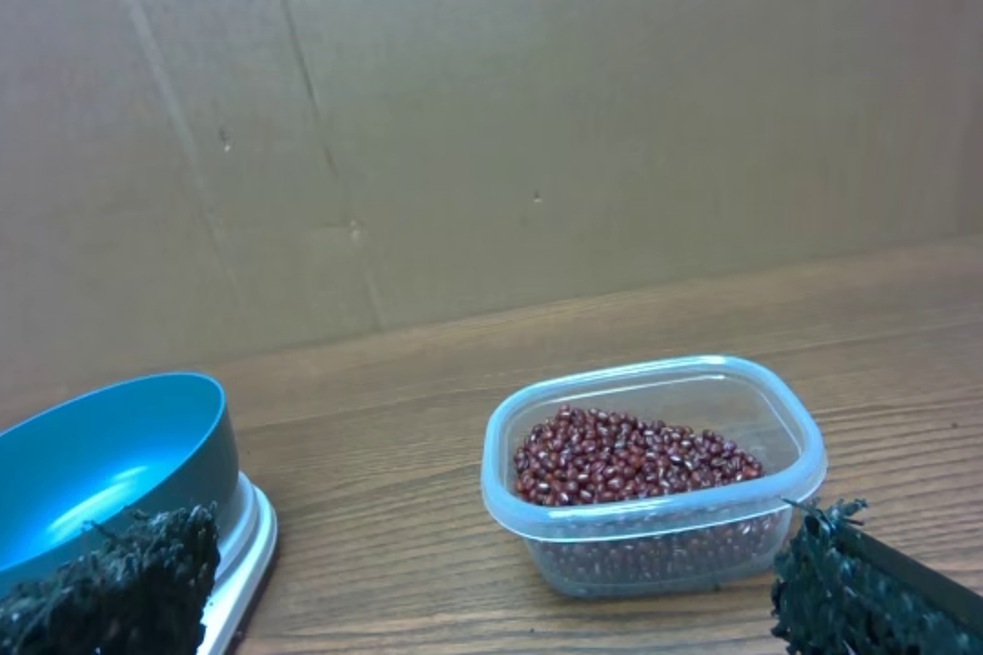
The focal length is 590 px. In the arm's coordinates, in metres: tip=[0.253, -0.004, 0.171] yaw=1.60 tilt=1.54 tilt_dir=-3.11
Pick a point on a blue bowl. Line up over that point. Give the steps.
Blue bowl: pixel (131, 448)
Where the gripper would land: below the picture
Gap right in the picture ≈ -0.280 m
Gap up in the picture ≈ 0.244 m
Picture right, in the arm's axes = (cos(yaw), sin(yaw)) = (cos(1.60), sin(1.60)) = (-0.029, 1.000)
Picture up, in the arm's axes = (-sin(yaw), cos(yaw)) = (-1.000, -0.029)
Move = gap right * picture right + gap up * picture up = -0.280 * (-0.029, 1.000) + 0.244 * (-1.000, -0.029) = (-0.236, -0.287) m
Goal = tip + move = (0.253, -0.004) + (-0.236, -0.287) = (0.017, -0.291) m
Length of the move = sqrt((-0.236)^2 + (-0.287)^2) = 0.372 m
Lined up already (within 0.02 m)? 0.372 >= 0.02, so no
